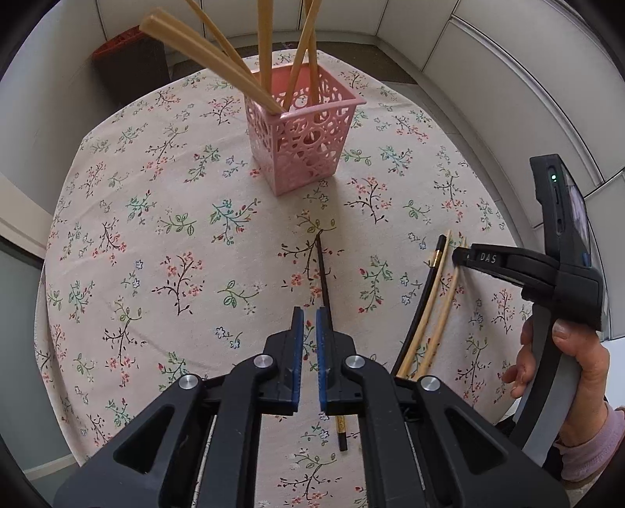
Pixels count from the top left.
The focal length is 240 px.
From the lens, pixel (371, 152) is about 10.4 in away.
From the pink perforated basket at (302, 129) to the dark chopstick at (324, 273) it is 4.8 in.
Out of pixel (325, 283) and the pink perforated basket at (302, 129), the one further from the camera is pixel (325, 283).
